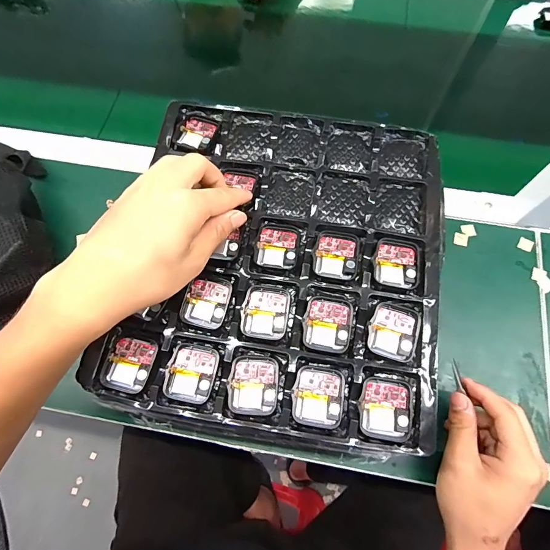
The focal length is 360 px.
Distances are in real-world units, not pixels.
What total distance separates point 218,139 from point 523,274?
37.4cm

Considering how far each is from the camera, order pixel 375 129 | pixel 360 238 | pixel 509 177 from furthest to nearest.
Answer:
pixel 509 177 > pixel 375 129 > pixel 360 238

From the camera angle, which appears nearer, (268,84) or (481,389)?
(481,389)

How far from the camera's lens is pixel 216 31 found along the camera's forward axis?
45.68 inches

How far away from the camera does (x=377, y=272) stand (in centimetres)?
29.3

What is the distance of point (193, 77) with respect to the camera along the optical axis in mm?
1380

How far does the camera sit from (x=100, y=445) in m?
1.017

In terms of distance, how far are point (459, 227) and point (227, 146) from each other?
0.295 m

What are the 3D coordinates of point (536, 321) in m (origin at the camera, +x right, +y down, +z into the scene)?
(0.293, 0.052, 0.393)

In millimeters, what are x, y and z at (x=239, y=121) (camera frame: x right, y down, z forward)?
(-36, -156, 363)

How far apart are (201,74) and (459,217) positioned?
4.048 feet

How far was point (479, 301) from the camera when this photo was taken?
410mm

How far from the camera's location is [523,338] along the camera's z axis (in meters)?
0.389

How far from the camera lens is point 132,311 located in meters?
0.242

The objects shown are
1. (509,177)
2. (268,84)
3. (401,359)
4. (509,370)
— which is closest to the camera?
(401,359)

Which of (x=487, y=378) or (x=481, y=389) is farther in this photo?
(x=487, y=378)

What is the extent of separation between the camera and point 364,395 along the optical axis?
0.264 meters

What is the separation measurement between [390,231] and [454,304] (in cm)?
17.1

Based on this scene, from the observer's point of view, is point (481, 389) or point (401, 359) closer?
point (401, 359)

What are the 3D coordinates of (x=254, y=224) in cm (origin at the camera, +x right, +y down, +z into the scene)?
(-1.8, -4.4, 31.1)

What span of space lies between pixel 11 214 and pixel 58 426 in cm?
87.8

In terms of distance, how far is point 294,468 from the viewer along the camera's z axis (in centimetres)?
93.7

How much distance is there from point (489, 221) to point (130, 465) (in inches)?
24.37
